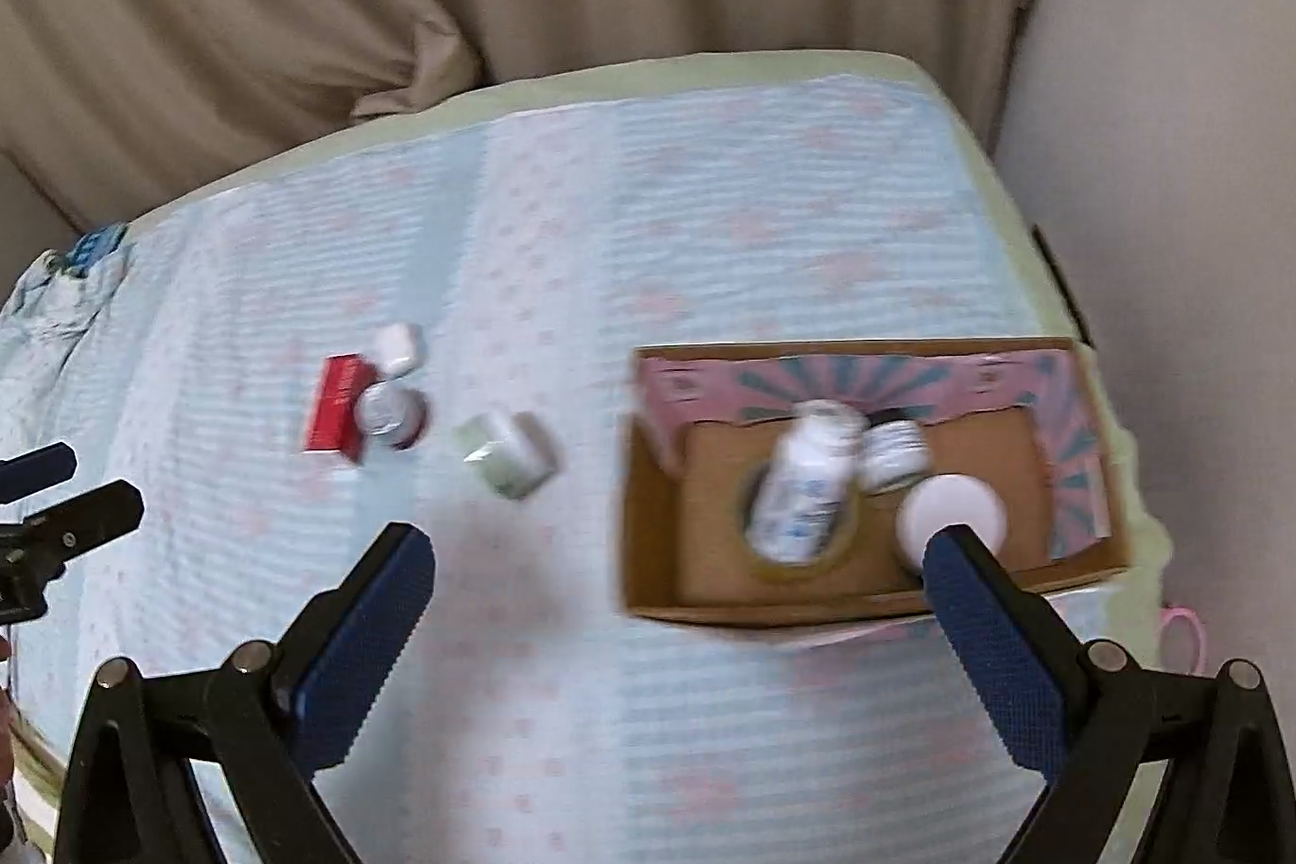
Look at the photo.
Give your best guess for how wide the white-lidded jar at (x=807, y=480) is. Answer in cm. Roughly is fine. 5 centimetres
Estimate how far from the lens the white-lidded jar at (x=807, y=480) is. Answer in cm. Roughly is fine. 34 centimetres
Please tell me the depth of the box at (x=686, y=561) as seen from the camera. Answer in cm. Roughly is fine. 39 centimetres
